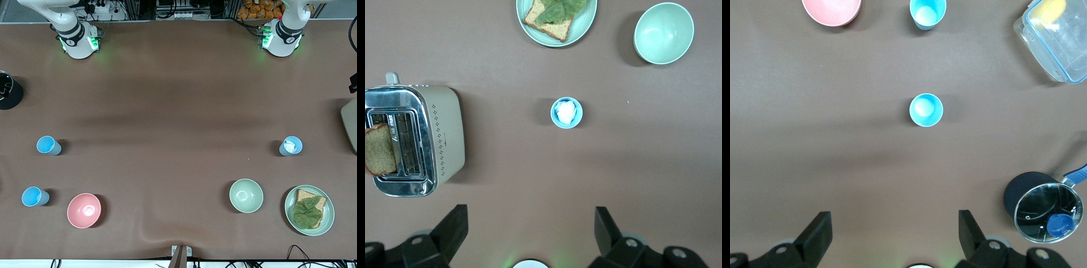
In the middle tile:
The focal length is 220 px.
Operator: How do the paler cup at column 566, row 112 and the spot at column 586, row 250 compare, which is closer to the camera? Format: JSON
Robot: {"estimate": "paler cup at column 566, row 112"}
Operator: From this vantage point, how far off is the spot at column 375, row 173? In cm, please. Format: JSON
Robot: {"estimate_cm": 44.8}
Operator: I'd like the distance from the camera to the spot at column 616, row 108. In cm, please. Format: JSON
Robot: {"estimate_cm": 59.8}
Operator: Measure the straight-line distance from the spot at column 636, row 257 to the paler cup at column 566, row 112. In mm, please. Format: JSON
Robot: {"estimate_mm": 485}
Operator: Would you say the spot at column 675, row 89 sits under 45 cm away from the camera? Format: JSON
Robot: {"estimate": false}
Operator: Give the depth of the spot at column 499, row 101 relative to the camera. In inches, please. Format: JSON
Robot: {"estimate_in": 24.1}
